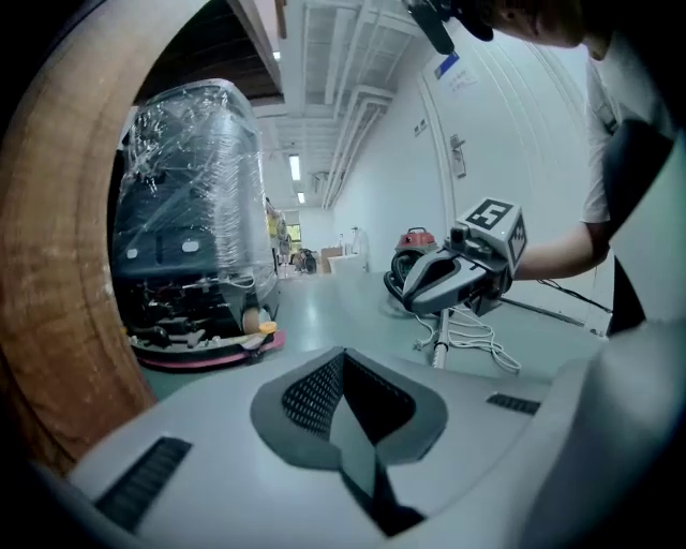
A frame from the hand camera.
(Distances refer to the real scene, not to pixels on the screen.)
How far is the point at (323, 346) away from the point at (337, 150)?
approx. 348 cm
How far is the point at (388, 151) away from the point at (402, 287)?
approx. 207 cm
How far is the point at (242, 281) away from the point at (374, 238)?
approx. 259 cm
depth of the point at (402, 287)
approx. 78 cm
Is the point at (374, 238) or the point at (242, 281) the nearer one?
the point at (242, 281)
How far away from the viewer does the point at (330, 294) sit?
approx. 131 cm
